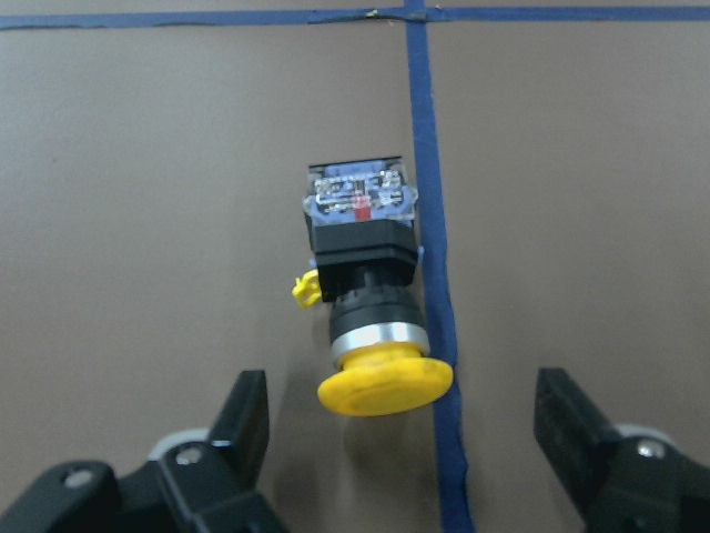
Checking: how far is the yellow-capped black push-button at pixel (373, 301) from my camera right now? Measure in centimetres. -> 15.1 cm
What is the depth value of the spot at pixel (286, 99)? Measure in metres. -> 0.223 m
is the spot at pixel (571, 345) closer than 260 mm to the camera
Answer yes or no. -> yes
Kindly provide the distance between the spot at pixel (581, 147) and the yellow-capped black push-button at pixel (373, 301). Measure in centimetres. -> 12.1 cm
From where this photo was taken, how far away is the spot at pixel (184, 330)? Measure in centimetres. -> 17.7 cm
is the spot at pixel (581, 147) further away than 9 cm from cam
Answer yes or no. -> yes
